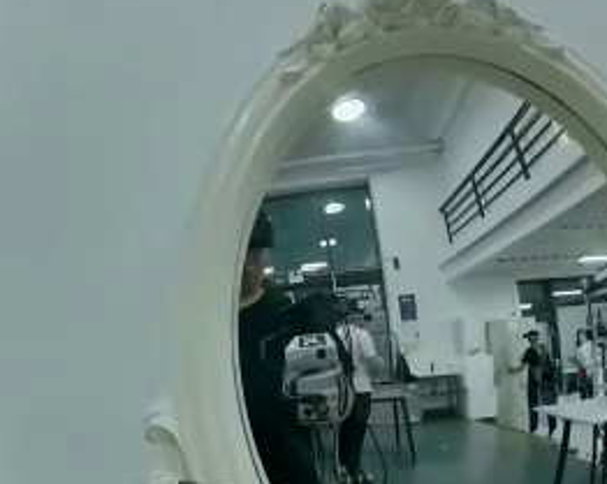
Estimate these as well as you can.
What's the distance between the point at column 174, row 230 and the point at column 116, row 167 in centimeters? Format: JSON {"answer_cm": 14.5}
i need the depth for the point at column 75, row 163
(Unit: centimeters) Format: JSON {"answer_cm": 46.4}
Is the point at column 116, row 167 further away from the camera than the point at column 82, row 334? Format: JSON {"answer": true}
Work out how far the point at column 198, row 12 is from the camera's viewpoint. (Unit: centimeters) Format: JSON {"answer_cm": 51.6}
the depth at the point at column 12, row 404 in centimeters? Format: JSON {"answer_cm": 35.8}
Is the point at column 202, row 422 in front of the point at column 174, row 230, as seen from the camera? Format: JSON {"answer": true}
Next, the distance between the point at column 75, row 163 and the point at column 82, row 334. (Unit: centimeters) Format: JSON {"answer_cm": 27.1}
